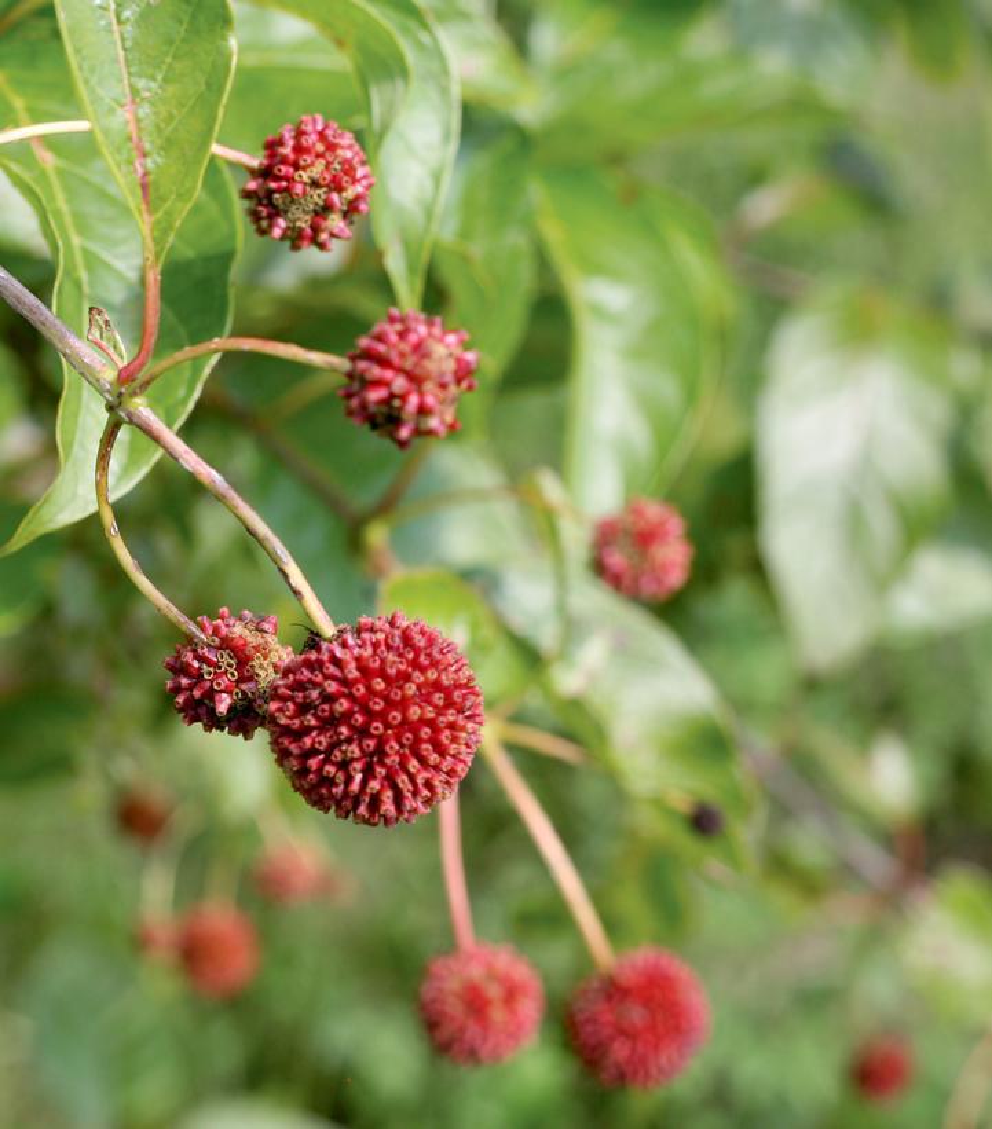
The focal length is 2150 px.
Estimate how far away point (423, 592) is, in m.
0.26
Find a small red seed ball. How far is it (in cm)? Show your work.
Location: (376, 719)
Endpoints: (279, 763), (472, 678)
Size in pixels = sqrt((472 - 279)^2 + (763 - 678)^2) = 211 px
True size: about 1.9 cm
Distance from the camera = focal length * true size / size in pixels = 2150 * 1.9 / 211 = 19.4 cm
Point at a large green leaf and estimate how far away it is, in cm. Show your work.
Location: (849, 465)
Endpoints: (824, 669), (868, 294)
Size in pixels = sqrt((868 - 824)^2 + (669 - 294)^2) = 378 px
True size: about 6.3 cm
Distance from the camera = focal length * true size / size in pixels = 2150 * 6.3 / 378 = 35.8 cm
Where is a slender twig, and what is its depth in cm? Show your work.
Location: (552, 851)
Endpoints: (486, 733), (612, 964)
Size in pixels = sqrt((612 - 486)^2 + (964 - 733)^2) = 263 px
True size: about 3.3 cm
Distance from the camera = focal length * true size / size in pixels = 2150 * 3.3 / 263 = 27.0 cm
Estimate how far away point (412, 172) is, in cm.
22.7
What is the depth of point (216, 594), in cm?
36.7
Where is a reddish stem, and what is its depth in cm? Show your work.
Location: (454, 873)
Endpoints: (446, 801), (464, 948)
Size in pixels = sqrt((464 - 446)^2 + (948 - 801)^2) = 148 px
True size: about 1.8 cm
Distance from the camera = focal length * true size / size in pixels = 2150 * 1.8 / 148 = 26.1 cm
